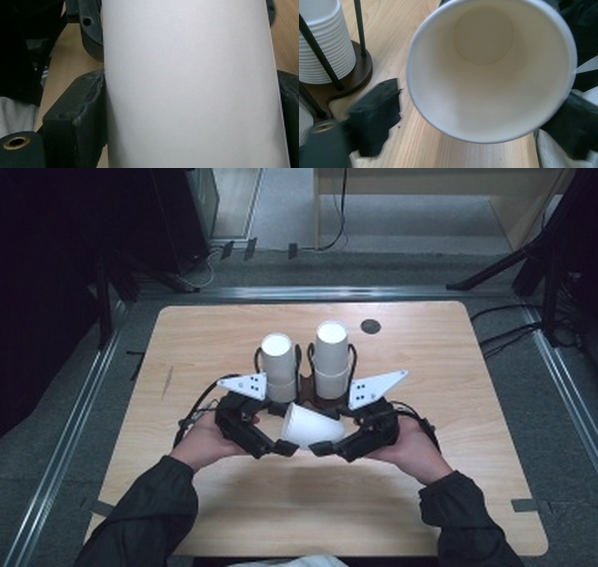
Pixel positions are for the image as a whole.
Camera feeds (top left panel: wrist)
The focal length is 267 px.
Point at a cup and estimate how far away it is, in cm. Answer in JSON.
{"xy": [194, 75], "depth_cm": 7.3}
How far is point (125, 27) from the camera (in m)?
0.083
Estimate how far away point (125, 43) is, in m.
0.082
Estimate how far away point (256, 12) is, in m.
0.084
